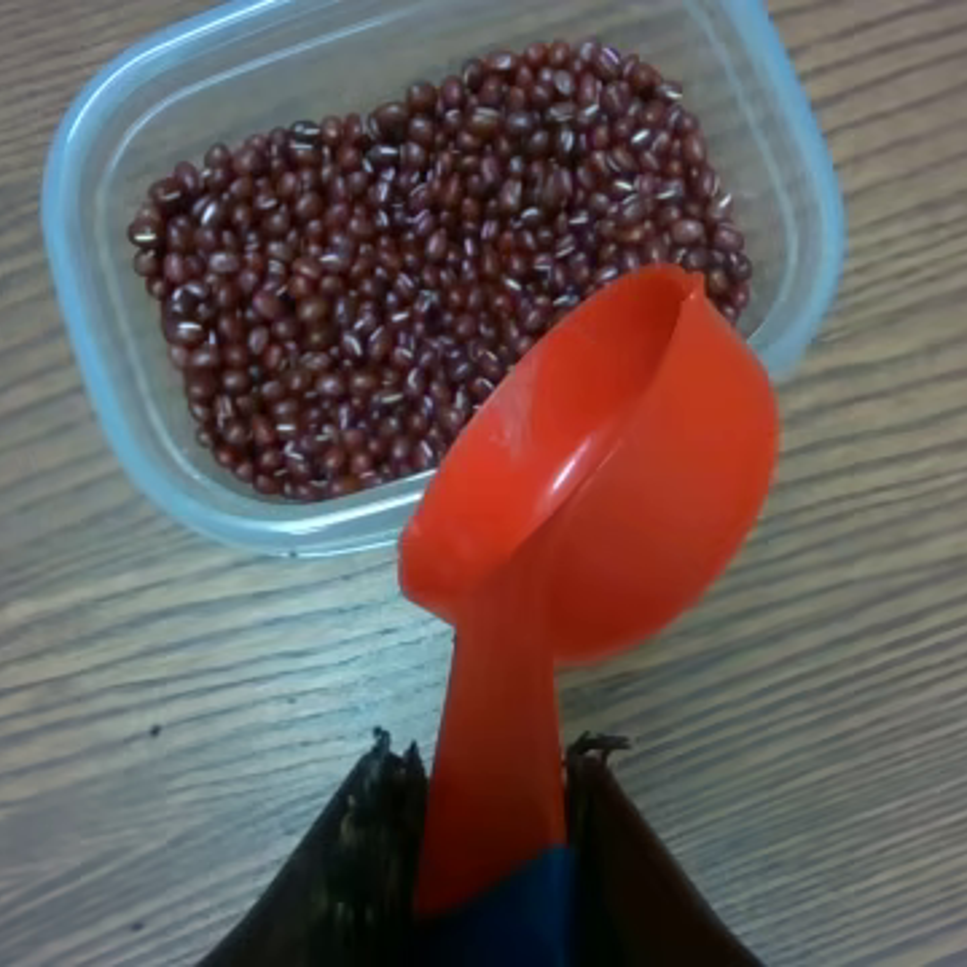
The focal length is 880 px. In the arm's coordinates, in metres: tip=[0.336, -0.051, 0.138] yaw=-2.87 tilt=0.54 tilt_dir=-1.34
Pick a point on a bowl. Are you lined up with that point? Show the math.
Bowl: pixel (261, 65)
Spot straight below the gripper: (491, 663)
Error right in the image: about -0.052 m
Error up in the image: about 0.134 m
Image right, in the arm's axes = (cos(yaw), sin(yaw)) = (cos(-2.87), sin(-2.87)) = (-0.963, -0.268)
Image up, in the arm's axes = (-sin(yaw), cos(yaw)) = (0.268, -0.963)
Move = error right * image right + error up * image up = -0.052 * (-0.963, -0.268) + 0.134 * (0.268, -0.963) = (0.086, -0.115) m
New position = tip + move = (0.336, -0.051) + (0.086, -0.115) = (0.422, -0.166) m
Length of the move = sqrt(0.086^2 + (-0.115)^2) = 0.144 m
Lined up (within 0.02 m)? 0.144 >= 0.02, so no
